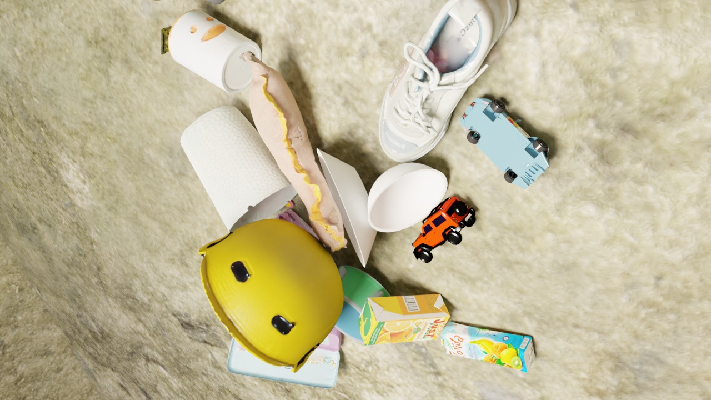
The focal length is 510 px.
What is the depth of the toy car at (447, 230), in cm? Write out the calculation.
Edges: (461, 200), (418, 259)
Real size ~ 9.4 cm
Size in pixels = sqrt((461 - 418)**2 + (259 - 200)**2) = 73 px
Distance from the camera = focal length * real size / size in pixels = 510 * 9.4 / 73 = 65.7 cm
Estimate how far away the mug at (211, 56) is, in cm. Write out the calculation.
Edges: (163, 32), (249, 83)
Real size ~ 14.4 cm
Size in pixels = sqrt((249 - 163)**2 + (83 - 32)**2) = 100 px
Distance from the camera = focal length * real size / size in pixels = 510 * 14.4 / 100 = 73.4 cm
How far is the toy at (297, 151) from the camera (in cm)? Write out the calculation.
Edges: (250, 52), (329, 247)
Real size ~ 28.3 cm
Size in pixels = sqrt((329 - 250)**2 + (247 - 52)**2) = 210 px
Distance from the camera = focal length * real size / size in pixels = 510 * 28.3 / 210 = 68.7 cm
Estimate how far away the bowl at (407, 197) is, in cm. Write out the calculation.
Edges: (368, 197), (444, 197)
Real size ~ 9.6 cm
Size in pixels = 444 - 368 = 76 px
Distance from the camera = focal length * real size / size in pixels = 510 * 9.6 / 76 = 64.4 cm
